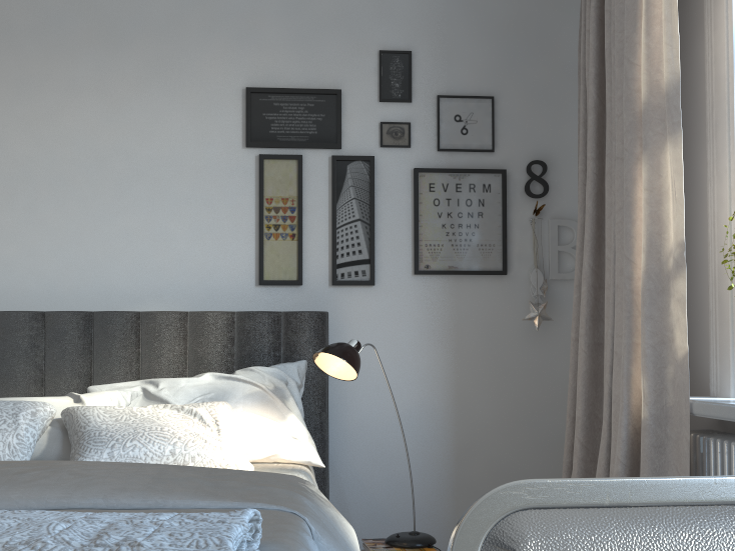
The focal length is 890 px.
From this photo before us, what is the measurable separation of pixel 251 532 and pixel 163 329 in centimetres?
178

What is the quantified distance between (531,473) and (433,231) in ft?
3.35

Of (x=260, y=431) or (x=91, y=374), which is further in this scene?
(x=91, y=374)

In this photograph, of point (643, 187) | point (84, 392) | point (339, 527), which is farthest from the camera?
point (84, 392)

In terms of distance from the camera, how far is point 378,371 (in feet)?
11.2

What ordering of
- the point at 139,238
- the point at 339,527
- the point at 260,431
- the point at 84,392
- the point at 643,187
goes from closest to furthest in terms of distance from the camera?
1. the point at 339,527
2. the point at 643,187
3. the point at 260,431
4. the point at 84,392
5. the point at 139,238

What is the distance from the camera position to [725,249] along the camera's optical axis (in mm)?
2556

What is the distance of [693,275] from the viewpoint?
2.83 m

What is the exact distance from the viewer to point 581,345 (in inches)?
117

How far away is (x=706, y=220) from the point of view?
8.99ft

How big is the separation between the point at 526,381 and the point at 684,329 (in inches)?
43.8

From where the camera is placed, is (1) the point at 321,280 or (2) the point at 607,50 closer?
(2) the point at 607,50

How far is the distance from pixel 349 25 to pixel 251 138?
0.59 meters

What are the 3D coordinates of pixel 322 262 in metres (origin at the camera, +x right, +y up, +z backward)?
(-0.17, 0.05, -3.45)

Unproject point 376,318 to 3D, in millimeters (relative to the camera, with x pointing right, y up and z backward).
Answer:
(34, -167, -3435)

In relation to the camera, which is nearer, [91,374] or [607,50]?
[607,50]

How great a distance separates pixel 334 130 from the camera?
11.4ft

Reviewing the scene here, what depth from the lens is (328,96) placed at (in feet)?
11.5

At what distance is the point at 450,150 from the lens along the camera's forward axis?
11.5 ft

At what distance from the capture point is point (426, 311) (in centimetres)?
344

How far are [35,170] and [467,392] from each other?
184 centimetres

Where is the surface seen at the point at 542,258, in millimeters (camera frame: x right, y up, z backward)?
(690, 67, -3485)

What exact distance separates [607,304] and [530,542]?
2.55 meters
